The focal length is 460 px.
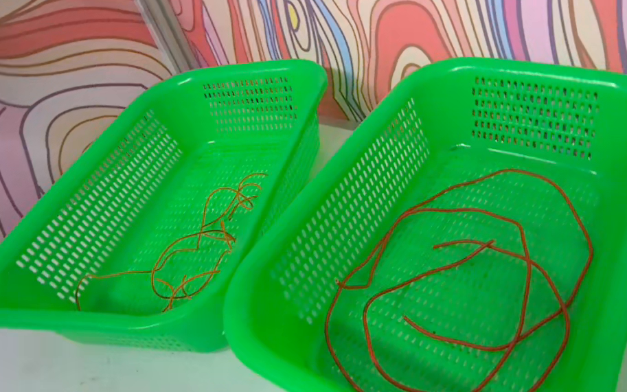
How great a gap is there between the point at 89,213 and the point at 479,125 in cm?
45.5

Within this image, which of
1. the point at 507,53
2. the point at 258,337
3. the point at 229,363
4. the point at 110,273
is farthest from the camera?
the point at 110,273

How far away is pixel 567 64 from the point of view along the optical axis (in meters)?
0.443

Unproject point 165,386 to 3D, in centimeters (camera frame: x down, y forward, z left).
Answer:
(16.1, 44.6, 12.9)

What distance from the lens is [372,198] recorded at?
471mm

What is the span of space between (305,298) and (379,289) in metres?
0.074

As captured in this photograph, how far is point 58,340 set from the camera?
0.534m

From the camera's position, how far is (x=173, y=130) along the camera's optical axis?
685 mm

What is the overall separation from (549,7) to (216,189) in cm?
44.1

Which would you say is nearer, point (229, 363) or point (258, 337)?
point (258, 337)

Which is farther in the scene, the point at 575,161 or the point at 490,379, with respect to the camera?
the point at 575,161

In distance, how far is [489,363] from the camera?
353mm

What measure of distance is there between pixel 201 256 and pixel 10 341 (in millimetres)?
211

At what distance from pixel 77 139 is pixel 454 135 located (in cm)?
56.6

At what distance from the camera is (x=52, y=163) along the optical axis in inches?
29.49

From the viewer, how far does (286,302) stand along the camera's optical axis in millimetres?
396

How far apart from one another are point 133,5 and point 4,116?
0.778 ft

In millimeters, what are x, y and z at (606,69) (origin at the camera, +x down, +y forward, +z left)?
(-119, 422, -294)

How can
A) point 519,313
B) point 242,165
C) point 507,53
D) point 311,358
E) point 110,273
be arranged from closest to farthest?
point 519,313 < point 311,358 < point 507,53 < point 110,273 < point 242,165

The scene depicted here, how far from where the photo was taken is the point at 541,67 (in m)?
0.448

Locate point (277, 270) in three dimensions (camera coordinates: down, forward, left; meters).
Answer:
(0.056, 0.387, 0.027)

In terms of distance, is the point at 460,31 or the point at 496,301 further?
the point at 460,31

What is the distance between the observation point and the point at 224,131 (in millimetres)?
697
